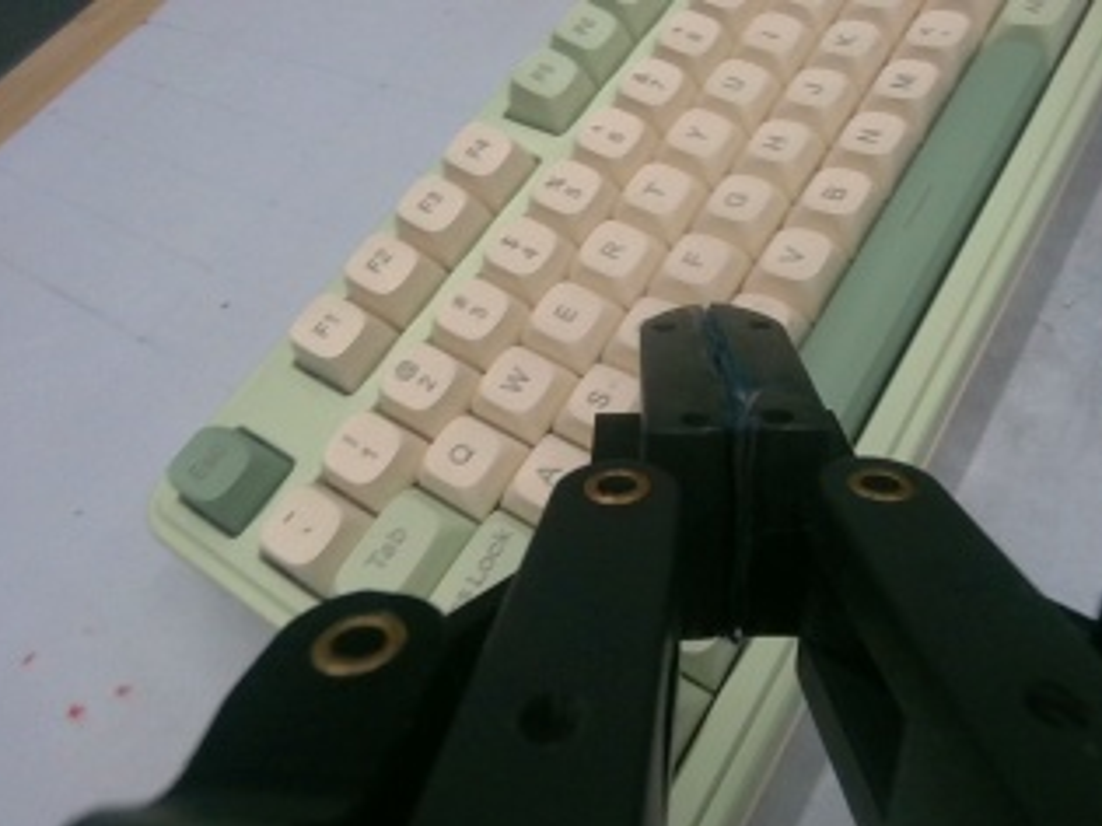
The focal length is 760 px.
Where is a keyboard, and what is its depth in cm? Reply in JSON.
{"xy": [792, 159], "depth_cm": 17.3}
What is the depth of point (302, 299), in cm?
23.0
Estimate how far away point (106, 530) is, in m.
0.203
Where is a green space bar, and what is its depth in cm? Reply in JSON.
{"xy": [893, 274], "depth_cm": 15.6}
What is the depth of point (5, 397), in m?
0.237
